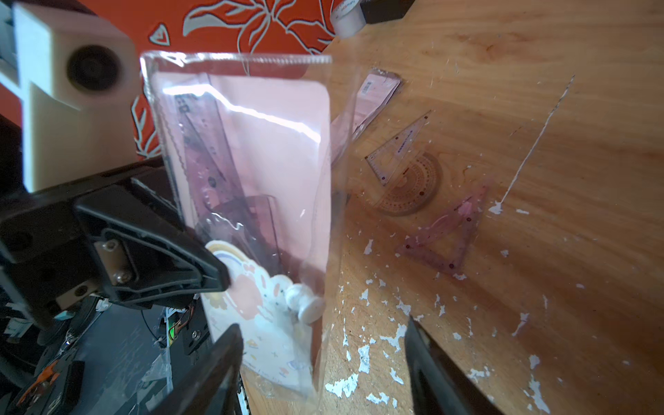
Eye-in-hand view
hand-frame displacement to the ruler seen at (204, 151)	left: 0.050 m, up: 0.063 m and forward: 0.031 m
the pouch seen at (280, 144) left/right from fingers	left: 0.017 m
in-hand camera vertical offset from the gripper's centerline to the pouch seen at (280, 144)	up: 0.068 m
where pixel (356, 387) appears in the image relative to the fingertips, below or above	below
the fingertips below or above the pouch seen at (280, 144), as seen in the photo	below
